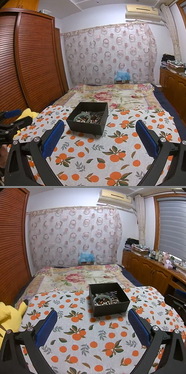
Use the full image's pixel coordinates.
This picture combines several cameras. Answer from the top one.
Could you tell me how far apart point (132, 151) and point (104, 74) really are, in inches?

81.9 inches.

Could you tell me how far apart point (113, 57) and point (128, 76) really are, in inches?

22.4 inches.

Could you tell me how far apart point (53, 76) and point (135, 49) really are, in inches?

71.3 inches.

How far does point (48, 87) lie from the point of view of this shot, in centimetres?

115.9 centimetres.

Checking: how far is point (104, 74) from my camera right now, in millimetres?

2172 millimetres.

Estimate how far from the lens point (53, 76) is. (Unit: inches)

49.4 inches.

